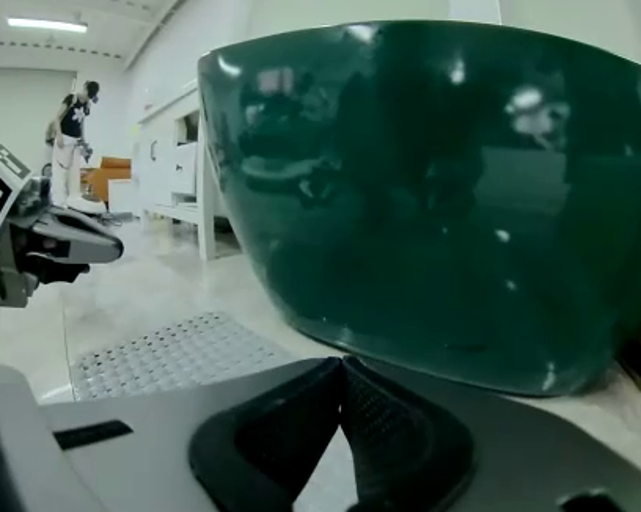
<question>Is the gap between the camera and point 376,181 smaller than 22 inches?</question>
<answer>Yes.</answer>
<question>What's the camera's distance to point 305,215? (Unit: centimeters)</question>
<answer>38.8 centimeters.</answer>
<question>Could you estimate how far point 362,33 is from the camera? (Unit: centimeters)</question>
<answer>23.5 centimeters.</answer>
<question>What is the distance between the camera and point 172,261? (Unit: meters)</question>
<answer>0.964 meters.</answer>
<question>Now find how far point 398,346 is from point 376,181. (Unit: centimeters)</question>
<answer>28.6 centimeters.</answer>
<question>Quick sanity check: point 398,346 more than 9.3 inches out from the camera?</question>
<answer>Yes.</answer>
